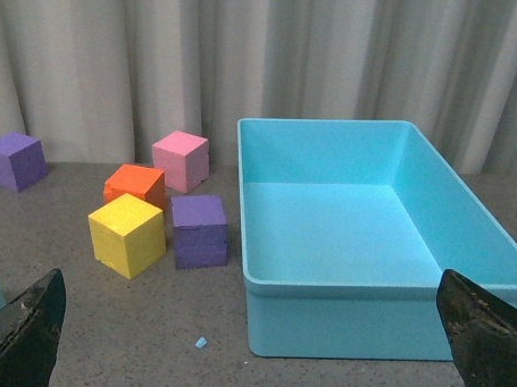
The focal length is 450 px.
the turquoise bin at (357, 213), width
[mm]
The turquoise bin at (357, 213): about 284 millimetres.
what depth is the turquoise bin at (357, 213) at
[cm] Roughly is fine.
It's about 61 centimetres away.
